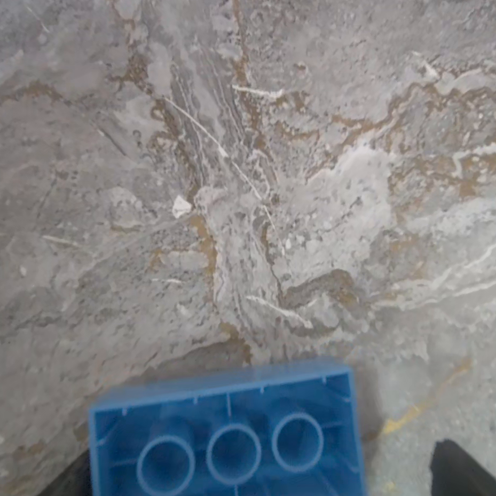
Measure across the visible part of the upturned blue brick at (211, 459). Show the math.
Actual size ≈ 6.4 cm
Opposite edges: (91, 479), (360, 436)
Apparent size = sqrt((360 - 91)^2 + (479 - 436)^2) = 272 px
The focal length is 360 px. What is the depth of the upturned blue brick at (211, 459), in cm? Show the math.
Distance from the camera = focal length * actual size / apparent size = 360 * 6.4 / 272 = 8.5 cm
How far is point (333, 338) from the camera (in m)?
0.115
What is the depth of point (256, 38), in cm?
12.0
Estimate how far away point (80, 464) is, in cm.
8.5
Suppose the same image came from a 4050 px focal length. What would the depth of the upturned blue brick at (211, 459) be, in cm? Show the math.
Distance from the camera = focal length * actual size / apparent size = 4050 * 6.4 / 272 = 95.3 cm
